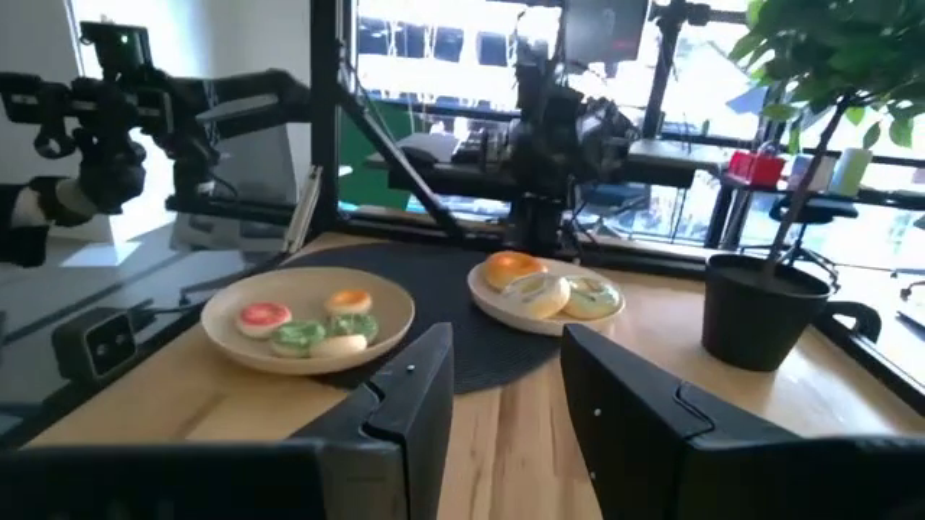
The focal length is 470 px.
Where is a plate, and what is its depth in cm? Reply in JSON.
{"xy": [297, 288], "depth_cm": 51.8}
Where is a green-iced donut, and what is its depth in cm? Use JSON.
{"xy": [351, 324], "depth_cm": 45.3}
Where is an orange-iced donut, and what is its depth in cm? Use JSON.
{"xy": [509, 266], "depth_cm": 60.2}
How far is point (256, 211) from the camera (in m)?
0.775
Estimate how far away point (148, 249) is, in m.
2.550
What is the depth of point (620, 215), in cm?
361.1
